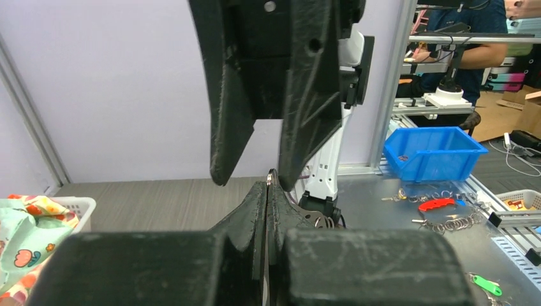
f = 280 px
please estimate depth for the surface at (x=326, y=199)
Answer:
The surface at (x=326, y=199) sits about 22.3 inches away.
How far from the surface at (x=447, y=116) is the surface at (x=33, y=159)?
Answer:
Just about 65.2 inches.
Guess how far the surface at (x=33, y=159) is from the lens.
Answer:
The surface at (x=33, y=159) sits about 31.4 inches away.
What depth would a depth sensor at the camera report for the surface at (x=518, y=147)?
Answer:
Looks like 101.4 inches.
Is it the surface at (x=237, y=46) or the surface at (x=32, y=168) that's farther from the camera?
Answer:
The surface at (x=32, y=168), it's more distant.
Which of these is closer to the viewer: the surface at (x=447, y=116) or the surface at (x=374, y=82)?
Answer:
Should be the surface at (x=374, y=82).
